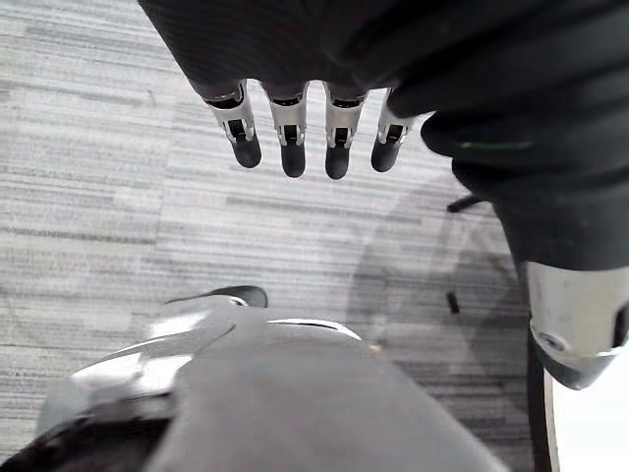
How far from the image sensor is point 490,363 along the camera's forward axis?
1.988 feet

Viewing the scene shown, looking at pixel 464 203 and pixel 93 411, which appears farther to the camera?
pixel 464 203

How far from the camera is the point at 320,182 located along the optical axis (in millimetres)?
598

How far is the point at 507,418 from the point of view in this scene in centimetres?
59.5

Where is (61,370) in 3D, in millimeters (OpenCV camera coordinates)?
(-420, 201, 478)

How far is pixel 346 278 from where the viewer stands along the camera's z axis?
22.71 inches

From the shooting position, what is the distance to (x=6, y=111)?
51.0 cm

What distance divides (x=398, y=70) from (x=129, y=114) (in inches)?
25.44

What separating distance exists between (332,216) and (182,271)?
29.4 centimetres

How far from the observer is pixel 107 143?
0.536 m

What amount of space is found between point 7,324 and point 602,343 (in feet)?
2.338

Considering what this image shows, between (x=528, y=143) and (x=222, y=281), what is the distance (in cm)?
53.2

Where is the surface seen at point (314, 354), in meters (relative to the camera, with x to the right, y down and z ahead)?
(-0.006, 0.079, 0.215)

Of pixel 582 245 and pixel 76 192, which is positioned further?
pixel 76 192

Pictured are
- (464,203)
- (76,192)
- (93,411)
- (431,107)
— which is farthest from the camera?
(464,203)

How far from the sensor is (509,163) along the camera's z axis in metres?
0.062

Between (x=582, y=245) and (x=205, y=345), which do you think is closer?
(x=582, y=245)

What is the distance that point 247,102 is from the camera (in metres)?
0.120

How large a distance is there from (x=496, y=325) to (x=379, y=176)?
39.5cm

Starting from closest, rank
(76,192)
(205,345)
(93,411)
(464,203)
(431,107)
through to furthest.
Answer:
(431,107)
(93,411)
(205,345)
(76,192)
(464,203)

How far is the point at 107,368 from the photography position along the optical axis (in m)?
0.254

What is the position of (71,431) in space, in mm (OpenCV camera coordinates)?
(-152, 113, 179)

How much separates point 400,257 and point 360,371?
0.430 metres
